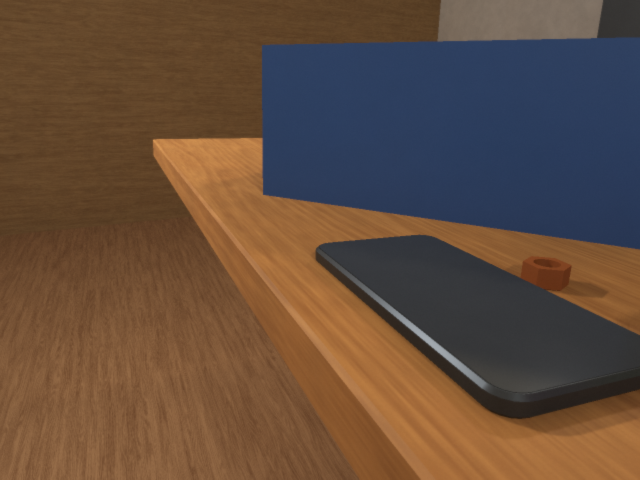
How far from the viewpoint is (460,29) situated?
3.922m

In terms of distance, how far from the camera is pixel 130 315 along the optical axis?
198.3 cm

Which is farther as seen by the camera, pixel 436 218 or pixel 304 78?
pixel 304 78

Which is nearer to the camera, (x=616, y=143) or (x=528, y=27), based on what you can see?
(x=616, y=143)

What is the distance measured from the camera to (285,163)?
419mm

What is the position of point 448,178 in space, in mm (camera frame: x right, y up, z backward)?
(89, 43, -356)

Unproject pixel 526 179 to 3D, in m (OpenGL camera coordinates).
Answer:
(0.133, 0.039, -0.332)

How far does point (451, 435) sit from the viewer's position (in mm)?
138

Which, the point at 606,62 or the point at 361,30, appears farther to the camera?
the point at 361,30

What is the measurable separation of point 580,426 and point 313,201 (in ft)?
0.967

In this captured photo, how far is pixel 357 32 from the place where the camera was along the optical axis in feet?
12.348

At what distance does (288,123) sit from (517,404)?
0.311 metres

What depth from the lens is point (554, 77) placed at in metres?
0.310

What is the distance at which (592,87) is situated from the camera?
30.2cm

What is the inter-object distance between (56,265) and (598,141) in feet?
8.651

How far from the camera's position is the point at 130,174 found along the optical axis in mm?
3224

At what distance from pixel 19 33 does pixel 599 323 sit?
129.43 inches

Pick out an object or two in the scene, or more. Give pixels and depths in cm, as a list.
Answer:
- phone (488, 325): 18.5 cm
